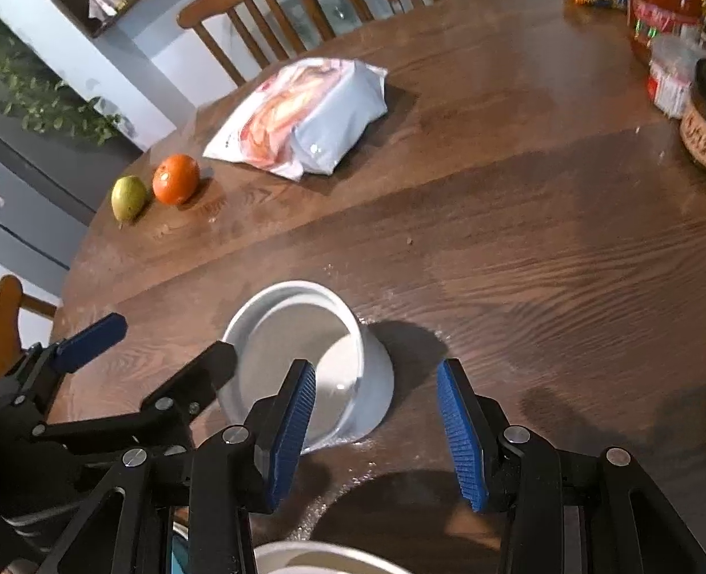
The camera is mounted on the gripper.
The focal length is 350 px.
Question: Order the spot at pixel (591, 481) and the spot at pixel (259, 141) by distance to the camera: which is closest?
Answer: The spot at pixel (591, 481).

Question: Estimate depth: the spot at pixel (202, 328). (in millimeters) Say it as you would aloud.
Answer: Two hundred eighty-three millimetres.

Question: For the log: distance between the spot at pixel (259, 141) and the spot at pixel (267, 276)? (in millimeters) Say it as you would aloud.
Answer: One hundred eighteen millimetres.

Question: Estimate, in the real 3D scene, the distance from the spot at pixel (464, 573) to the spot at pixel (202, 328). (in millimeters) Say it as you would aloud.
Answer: Two hundred sixty-five millimetres.

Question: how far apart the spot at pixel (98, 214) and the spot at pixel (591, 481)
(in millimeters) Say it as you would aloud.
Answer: Seven hundred eighty-eight millimetres.

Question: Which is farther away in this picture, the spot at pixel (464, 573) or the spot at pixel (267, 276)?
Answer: The spot at pixel (267, 276).

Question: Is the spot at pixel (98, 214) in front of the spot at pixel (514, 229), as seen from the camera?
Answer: No.

